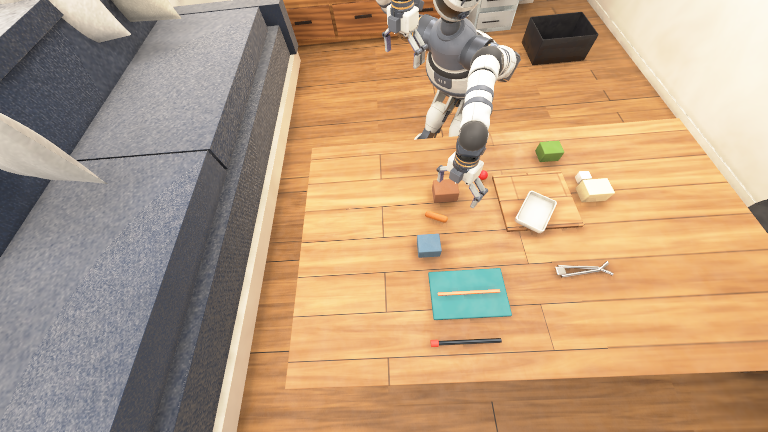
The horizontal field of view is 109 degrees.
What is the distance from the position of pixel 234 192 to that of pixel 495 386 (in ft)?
5.49

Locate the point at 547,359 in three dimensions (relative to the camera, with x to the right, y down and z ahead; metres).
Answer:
(0.430, 0.378, 0.728)

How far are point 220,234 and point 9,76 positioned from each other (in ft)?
3.85

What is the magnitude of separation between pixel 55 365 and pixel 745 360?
6.867ft

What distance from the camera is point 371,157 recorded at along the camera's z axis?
109.7 cm

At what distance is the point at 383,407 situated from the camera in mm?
1353

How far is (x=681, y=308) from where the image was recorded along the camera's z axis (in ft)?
2.50

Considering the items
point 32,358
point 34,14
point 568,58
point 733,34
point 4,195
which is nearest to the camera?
point 32,358

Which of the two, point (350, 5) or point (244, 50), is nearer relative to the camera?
point (244, 50)

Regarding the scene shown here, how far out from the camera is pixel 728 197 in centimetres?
90.4

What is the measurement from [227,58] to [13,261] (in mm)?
1492

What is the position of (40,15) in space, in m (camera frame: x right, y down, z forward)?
(-1.726, -1.007, 1.390)

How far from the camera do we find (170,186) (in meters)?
1.32

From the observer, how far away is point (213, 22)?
2053 mm

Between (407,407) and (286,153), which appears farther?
(286,153)

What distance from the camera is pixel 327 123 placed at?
231.2 cm

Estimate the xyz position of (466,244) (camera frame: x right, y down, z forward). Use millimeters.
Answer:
(267, 92, 896)

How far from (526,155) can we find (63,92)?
2338mm

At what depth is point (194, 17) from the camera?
2.11m

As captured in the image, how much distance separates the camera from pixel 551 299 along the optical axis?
79.7cm

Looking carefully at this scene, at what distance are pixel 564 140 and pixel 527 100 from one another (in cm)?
144.8

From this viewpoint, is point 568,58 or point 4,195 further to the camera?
point 568,58

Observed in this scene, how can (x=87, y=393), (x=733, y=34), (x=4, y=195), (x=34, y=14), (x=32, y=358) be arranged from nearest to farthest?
(x=87, y=393)
(x=32, y=358)
(x=4, y=195)
(x=34, y=14)
(x=733, y=34)
